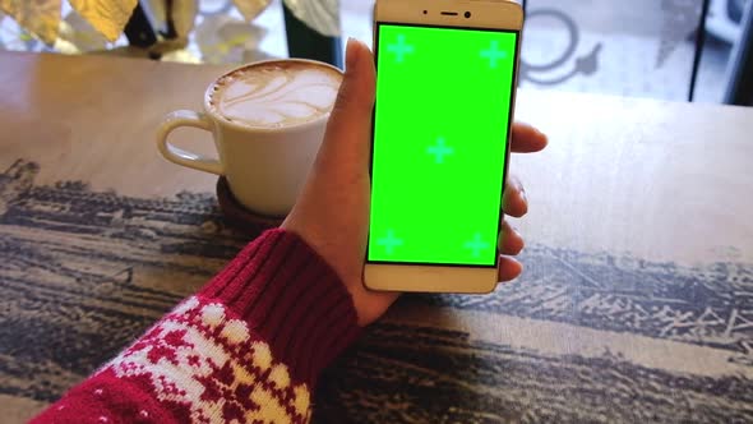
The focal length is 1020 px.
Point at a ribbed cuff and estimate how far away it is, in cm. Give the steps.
Location: (289, 302)
Opposite edges: (241, 250), (338, 353)
Apparent size = √((338 - 241)² + (353 - 250)²) = 141 px
Real size ≈ 7.3 cm
Distance from the camera = focal length · real size / apparent size = 1020 · 7.3 / 141 = 52.8 cm
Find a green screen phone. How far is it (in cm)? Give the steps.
Location: (440, 144)
Opposite edges: (430, 265), (448, 27)
Apparent size = √((448 - 430)² + (265 - 27)²) = 239 px
Real size ≈ 12.6 cm
Distance from the camera = focal length · real size / apparent size = 1020 · 12.6 / 239 = 53.8 cm
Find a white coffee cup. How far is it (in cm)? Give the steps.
Location: (260, 129)
Opposite edges: (204, 171), (338, 69)
Apparent size = √((338 - 204)² + (171 - 69)²) = 168 px
Real size ≈ 9.6 cm
Distance from the camera = focal length · real size / apparent size = 1020 · 9.6 / 168 = 58.3 cm
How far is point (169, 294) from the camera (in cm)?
56.1
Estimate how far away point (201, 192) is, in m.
0.641
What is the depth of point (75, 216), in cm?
62.0
